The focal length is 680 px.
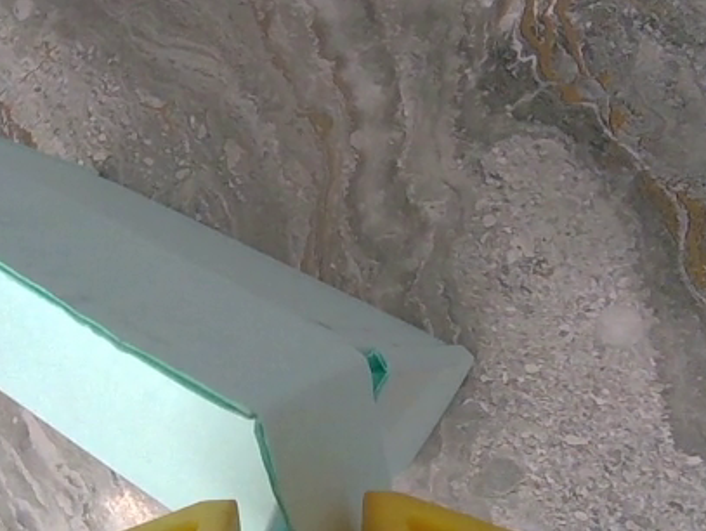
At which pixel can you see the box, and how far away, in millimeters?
(84, 271), 108 millimeters

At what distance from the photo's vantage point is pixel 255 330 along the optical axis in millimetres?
106

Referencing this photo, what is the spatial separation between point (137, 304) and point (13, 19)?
237 mm

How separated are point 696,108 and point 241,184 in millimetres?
142

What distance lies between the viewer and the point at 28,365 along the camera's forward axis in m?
0.127

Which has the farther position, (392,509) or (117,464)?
(117,464)

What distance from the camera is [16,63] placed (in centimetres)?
27.5

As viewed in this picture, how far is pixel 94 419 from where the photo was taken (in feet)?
0.403

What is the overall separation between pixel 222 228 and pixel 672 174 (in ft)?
0.466

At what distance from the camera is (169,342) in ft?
0.311

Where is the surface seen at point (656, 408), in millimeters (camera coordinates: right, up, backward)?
(83, -39, -192)

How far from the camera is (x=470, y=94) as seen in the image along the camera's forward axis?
0.219 meters

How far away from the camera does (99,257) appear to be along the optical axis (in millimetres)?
115

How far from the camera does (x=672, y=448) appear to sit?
0.624 feet

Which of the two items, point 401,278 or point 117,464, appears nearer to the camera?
point 117,464

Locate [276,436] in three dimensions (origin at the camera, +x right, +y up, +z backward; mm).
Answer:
(-10, -21, -84)

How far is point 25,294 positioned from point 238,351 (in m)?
0.055

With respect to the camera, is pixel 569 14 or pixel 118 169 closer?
pixel 569 14
